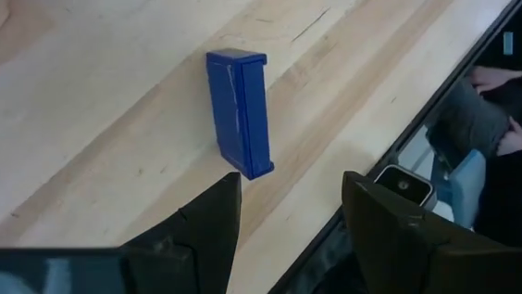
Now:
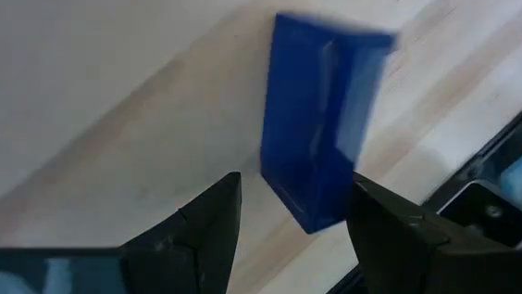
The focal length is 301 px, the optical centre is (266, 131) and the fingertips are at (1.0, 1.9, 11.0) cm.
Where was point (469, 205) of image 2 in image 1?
[388, 181]
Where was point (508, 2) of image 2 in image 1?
[376, 36]
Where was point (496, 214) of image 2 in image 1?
[405, 187]
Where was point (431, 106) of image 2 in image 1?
[339, 109]
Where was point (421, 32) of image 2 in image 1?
[315, 62]
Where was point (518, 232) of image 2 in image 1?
[420, 196]
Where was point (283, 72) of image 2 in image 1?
[218, 88]
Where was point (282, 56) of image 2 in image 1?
[216, 78]
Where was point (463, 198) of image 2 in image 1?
[384, 177]
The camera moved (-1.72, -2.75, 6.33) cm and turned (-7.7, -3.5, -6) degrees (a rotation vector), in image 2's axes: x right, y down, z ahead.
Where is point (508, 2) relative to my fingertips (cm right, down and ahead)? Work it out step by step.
Same point in image 1: (376, 36)
Lens distortion: small
Without the rotation = (376, 36) rotated by (7.7, 3.5, 6) degrees = (416, 0)
Disparity in x = 416 - 508 = -92 px
Pixels from centre = 416 - 266 = 150 px
Depth = (focal length * move right - pixels from centre * move ahead) / disparity = (301 * (-1.72) - 150 * 6.33) / (-92) = (-517.72 - 949.5) / (-92) = -1467.22 / (-92) = 15.9 cm
Right of the camera ≈ 13.0 cm
Down from the camera ≈ -7.0 cm
Offset = (right, down, depth) - fingertips = (13.0, -7.0, 15.9) - (1.0, 1.9, 11.0) = (12.0, -8.9, 4.9) cm
Would the fingertips close on that exact spot? no
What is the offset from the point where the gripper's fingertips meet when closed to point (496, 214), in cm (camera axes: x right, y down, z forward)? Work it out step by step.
Same point in image 1: (405, 187)
Lens distortion: small
Without the rotation = (405, 187) rotated by (7.7, 3.5, 6) degrees = (420, 162)
Disparity in x = 420 - 496 = -76 px
Pixels from centre = 420 - 266 = 154 px
Depth = (focal length * move right - pixels from centre * move ahead) / disparity = (301 * (-1.72) - 154 * 6.33) / (-76) = (-517.72 - 974.82) / (-76) = -1492.54 / (-76) = 19.6 cm
Right of the camera ≈ 15.2 cm
Down from the camera ≈ 5.5 cm
Offset = (right, down, depth) - fingertips = (15.2, 5.5, 19.6) - (1.0, 1.9, 11.0) = (14.2, 3.6, 8.6) cm
Would the fingertips close on that exact spot? no
